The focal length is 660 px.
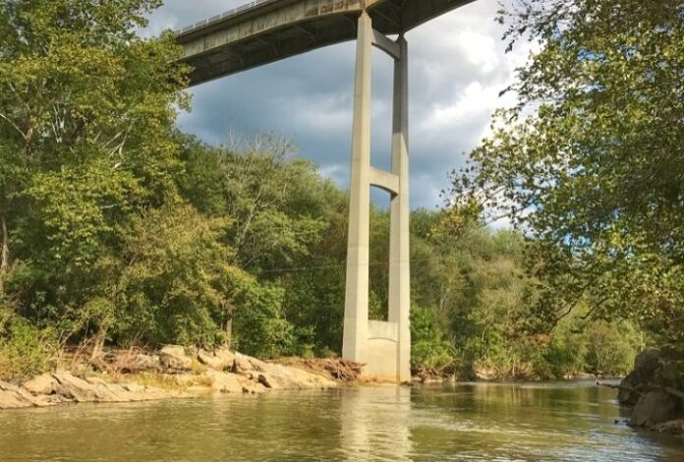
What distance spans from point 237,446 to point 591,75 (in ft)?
34.7

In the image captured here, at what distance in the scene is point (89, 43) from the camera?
3231 cm

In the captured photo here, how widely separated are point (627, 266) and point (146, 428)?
40.8ft

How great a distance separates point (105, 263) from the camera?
1194 inches

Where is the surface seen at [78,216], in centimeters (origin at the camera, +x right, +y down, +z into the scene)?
(-1110, -60, 2797)

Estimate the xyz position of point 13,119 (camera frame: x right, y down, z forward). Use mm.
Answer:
(-15448, -5242, 31234)

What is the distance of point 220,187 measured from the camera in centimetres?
4709

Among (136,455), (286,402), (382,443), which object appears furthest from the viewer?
(286,402)

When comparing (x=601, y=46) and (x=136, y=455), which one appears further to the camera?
(x=136, y=455)

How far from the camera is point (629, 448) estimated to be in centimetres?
1602

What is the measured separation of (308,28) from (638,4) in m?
43.8

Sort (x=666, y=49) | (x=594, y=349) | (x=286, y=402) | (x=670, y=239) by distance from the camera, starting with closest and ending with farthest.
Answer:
1. (x=666, y=49)
2. (x=670, y=239)
3. (x=286, y=402)
4. (x=594, y=349)

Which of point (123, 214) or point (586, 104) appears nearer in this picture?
point (586, 104)

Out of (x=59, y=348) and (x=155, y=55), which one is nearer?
(x=59, y=348)

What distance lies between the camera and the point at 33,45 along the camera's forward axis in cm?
3106

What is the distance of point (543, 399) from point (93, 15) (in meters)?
28.9

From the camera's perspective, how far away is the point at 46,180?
28359 millimetres

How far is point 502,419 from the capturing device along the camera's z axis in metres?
22.6

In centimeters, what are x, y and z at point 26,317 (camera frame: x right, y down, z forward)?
(-1459, 402, 3069)

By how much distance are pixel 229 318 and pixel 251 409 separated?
20.8m

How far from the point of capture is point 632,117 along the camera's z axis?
9.13m

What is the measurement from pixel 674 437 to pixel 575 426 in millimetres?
3203

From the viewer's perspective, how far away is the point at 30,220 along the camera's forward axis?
3075cm
